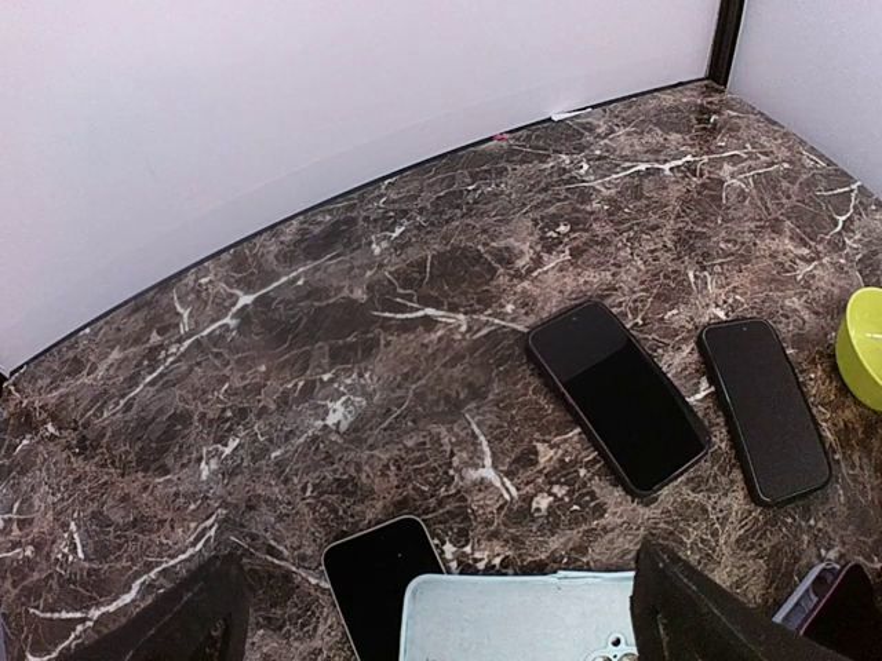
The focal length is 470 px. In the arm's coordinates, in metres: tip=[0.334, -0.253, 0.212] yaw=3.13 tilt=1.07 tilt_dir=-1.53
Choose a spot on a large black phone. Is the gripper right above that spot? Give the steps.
Large black phone: pixel (372, 565)
Spot straight below the gripper: (471, 618)
Offset right in the image ≈ -0.060 m
Offset up in the image ≈ 0.035 m
Image right, in the arm's axes = (cos(yaw), sin(yaw)) = (cos(3.13), sin(3.13)) = (-1.000, 0.012)
Image up, in the arm's axes = (-sin(yaw), cos(yaw)) = (-0.012, -1.000)
Move = offset right × image right + offset up × image up = -0.060 × (-1.000, 0.012) + 0.035 × (-0.012, -1.000) = (0.060, -0.036) m
Target = tip + move = (0.334, -0.253) + (0.060, -0.036) = (0.394, -0.289) m
Distance to move = √(0.060² + (-0.036)²) = 0.070 m
Lined up (within 0.02 m)? 0.070 ≥ 0.02, so no
